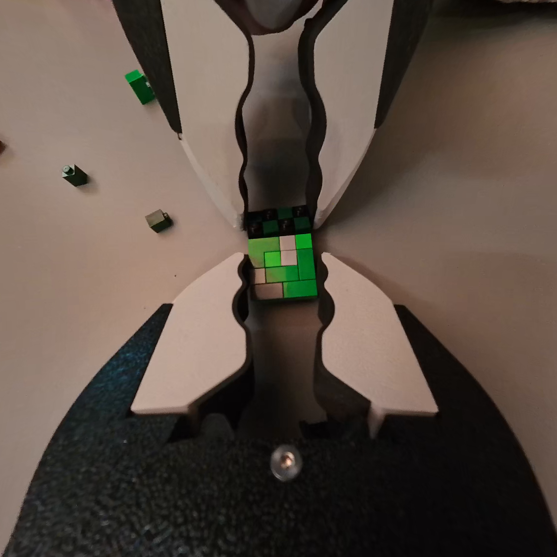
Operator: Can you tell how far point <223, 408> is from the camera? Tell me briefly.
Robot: Its depth is about 70 millimetres.
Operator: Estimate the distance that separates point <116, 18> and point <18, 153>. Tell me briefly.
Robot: approx 136 millimetres
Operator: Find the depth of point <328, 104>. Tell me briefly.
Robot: I'd estimate 101 millimetres.
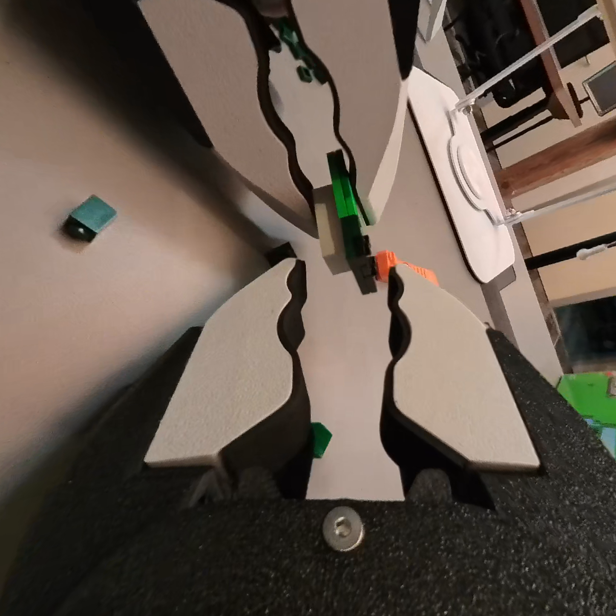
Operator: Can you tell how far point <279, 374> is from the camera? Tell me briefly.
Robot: Its depth is about 81 millimetres.
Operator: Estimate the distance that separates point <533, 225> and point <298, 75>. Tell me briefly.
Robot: approx 3788 millimetres
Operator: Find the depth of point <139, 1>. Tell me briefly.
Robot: I'd estimate 96 millimetres.
